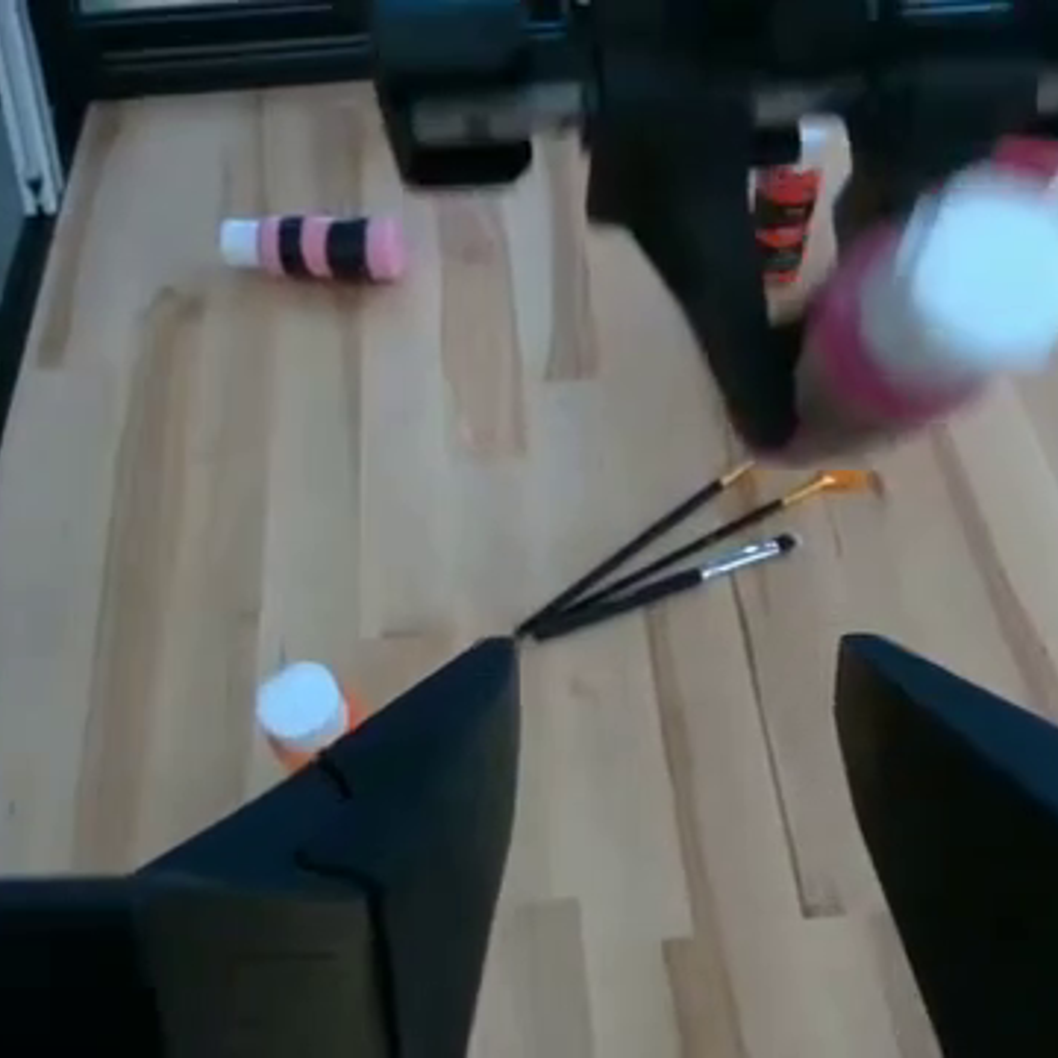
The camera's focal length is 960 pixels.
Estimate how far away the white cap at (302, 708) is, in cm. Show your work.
Actual span ≈ 2.7 cm
Opposite edges: (262, 729), (338, 691)
Span in pixels = sqrt((338 - 262)^2 + (729 - 691)^2) = 85 px
Depth = focal length * actual span / span in pixels = 960 * 2.7 / 85 = 30.5 cm
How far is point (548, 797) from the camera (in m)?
0.40
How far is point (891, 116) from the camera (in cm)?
21.0
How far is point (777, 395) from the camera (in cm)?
19.9
